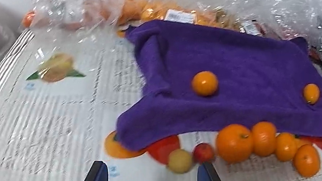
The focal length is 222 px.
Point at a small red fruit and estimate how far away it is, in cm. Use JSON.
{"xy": [203, 152], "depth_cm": 21.8}
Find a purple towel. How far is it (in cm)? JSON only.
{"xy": [235, 73], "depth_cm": 34.2}
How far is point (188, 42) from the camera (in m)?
0.384
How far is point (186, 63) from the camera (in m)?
0.342
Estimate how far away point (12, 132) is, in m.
0.223
